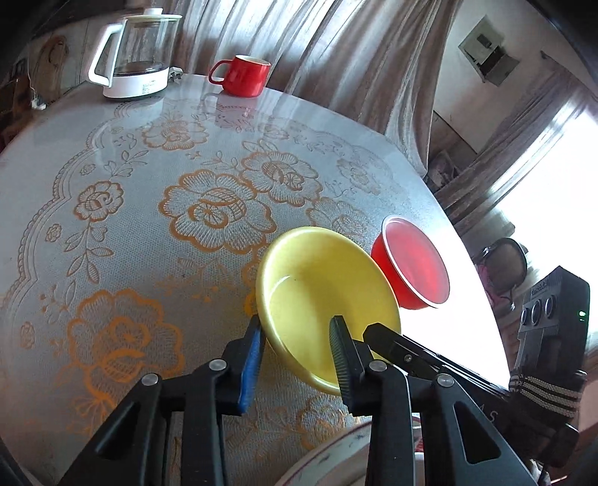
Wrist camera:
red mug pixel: (243, 74)
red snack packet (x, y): No red snack packet visible.
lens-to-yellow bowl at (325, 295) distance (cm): 18.3
